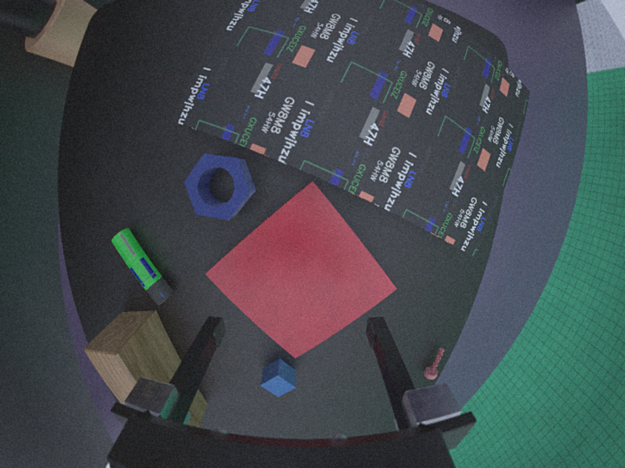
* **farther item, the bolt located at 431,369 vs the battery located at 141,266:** The bolt
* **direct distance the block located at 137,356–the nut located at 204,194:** 13.7 centimetres
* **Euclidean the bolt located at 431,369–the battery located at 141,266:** 28.1 centimetres
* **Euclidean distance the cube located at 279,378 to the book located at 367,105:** 21.1 centimetres
